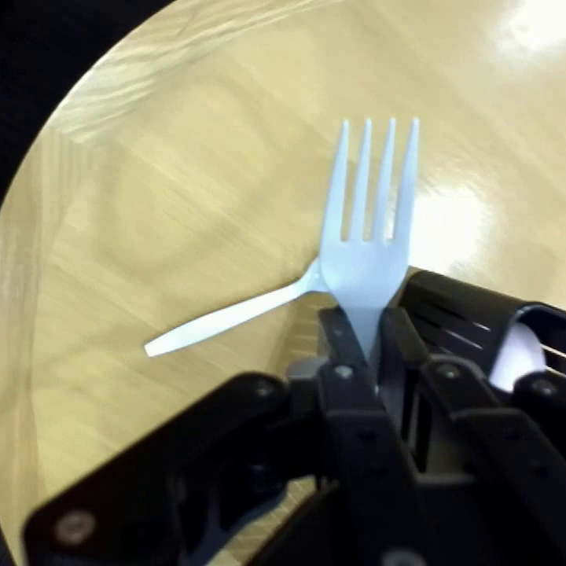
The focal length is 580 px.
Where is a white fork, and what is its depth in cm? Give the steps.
Pixel: (364, 264)
Edges: (322, 231), (408, 241)
Span in pixels = √((408 - 322)² + (241 - 231)²) = 87 px
Physical span ≈ 2.6 cm
Distance from the camera = focal length · physical span / span in pixels = 580 · 2.6 / 87 = 17.3 cm
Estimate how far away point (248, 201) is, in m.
0.35
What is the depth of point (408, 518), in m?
0.08
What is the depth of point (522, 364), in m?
0.31
